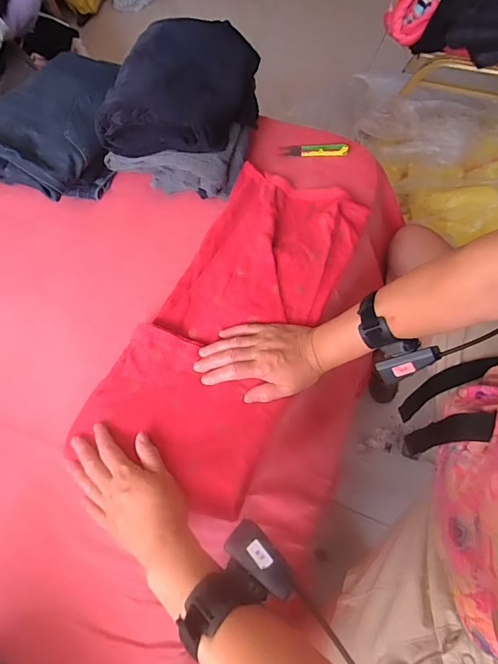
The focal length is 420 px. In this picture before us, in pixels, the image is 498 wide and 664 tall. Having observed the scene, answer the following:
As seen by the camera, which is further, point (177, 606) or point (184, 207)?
point (184, 207)

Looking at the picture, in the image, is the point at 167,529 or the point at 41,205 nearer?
the point at 167,529

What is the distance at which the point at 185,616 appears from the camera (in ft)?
1.137

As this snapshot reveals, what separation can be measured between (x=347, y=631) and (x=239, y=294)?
42.4 cm

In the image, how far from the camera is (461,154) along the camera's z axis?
41.95 inches

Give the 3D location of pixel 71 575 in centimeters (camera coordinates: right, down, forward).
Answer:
(-19.1, 26.2, 47.6)

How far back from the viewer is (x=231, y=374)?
1.718ft

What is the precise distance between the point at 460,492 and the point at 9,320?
62.1 cm

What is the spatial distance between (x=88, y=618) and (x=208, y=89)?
0.688 metres

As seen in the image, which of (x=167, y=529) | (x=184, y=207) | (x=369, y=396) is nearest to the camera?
(x=167, y=529)

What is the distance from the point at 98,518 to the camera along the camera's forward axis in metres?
0.469

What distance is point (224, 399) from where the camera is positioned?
52.0cm

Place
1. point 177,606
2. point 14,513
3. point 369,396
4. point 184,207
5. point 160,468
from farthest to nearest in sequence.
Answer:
point 369,396, point 184,207, point 14,513, point 160,468, point 177,606

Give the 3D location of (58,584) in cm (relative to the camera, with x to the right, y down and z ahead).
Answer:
(-20.3, 26.8, 47.4)

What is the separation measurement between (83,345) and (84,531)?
0.230m

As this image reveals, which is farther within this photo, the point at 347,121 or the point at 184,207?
the point at 347,121

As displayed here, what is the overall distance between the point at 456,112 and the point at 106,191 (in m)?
1.014

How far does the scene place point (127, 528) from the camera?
431 mm

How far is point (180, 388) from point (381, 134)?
1.091 meters

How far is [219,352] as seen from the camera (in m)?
0.538

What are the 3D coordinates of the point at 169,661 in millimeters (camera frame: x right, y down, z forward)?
(-81, 342, 461)

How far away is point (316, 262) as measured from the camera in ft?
1.964

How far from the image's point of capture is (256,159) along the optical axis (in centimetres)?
67.7
